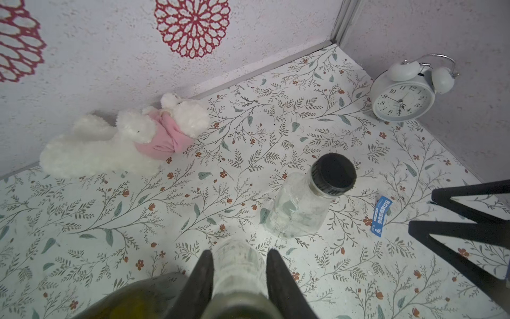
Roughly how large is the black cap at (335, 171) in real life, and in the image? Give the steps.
Actual size ≈ 3.0 cm
Opposite edges: (319, 188), (348, 160)
Apparent size = sqrt((348 - 319)^2 + (188 - 160)^2) = 40 px
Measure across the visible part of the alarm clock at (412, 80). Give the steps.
Actual size ≈ 11.8 cm
Opposite edges: (406, 60), (422, 114)
Apparent size = sqrt((422 - 406)^2 + (114 - 60)^2) = 56 px
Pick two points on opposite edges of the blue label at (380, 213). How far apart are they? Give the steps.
Actual size ≈ 7.2 cm
Opposite edges: (374, 233), (386, 197)
Apparent size = sqrt((386 - 374)^2 + (233 - 197)^2) = 38 px
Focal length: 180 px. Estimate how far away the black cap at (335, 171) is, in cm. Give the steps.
Distance = focal length * actual size / apparent size = 180 * 3.0 / 40 = 13.5 cm
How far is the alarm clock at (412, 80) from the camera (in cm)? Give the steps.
Distance = focal length * actual size / apparent size = 180 * 11.8 / 56 = 37.9 cm
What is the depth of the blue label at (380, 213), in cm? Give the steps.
Distance = focal length * actual size / apparent size = 180 * 7.2 / 38 = 34.1 cm
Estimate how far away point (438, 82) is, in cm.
33.9
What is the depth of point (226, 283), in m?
0.069
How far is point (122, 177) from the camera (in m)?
0.423
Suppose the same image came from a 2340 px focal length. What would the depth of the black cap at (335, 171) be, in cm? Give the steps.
Distance = focal length * actual size / apparent size = 2340 * 3.0 / 40 = 175.5 cm
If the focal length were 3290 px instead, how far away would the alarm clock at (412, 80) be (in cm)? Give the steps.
Distance = focal length * actual size / apparent size = 3290 * 11.8 / 56 = 693.2 cm
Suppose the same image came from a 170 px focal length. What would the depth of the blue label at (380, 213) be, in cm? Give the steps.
Distance = focal length * actual size / apparent size = 170 * 7.2 / 38 = 32.2 cm
